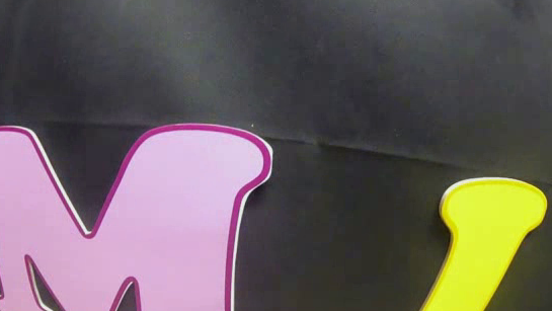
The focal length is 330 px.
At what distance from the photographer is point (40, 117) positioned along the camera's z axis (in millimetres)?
261

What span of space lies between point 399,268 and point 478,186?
0.124 m

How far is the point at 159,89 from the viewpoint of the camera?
26.7 cm

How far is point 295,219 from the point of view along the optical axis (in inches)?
11.05

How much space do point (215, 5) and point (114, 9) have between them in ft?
0.322

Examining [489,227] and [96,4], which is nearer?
[96,4]

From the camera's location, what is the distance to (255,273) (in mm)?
284

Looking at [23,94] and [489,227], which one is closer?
[23,94]

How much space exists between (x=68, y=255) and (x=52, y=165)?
0.364 ft

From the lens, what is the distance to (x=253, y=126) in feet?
0.894

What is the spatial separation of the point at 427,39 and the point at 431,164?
0.137 meters

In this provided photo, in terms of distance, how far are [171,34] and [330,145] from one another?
0.584ft

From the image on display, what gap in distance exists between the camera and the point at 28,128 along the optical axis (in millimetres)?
260

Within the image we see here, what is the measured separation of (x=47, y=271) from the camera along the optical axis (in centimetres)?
27.3

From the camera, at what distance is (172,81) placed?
0.267 metres

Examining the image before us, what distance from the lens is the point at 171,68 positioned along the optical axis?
0.872 ft

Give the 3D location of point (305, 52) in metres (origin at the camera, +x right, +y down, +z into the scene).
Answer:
(0.028, -0.102, 0.270)

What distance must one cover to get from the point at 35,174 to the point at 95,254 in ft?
0.376

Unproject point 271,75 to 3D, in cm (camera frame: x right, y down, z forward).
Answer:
(-0.1, -7.8, 27.1)

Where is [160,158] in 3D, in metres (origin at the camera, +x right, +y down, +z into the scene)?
(-0.100, 0.002, 0.269)
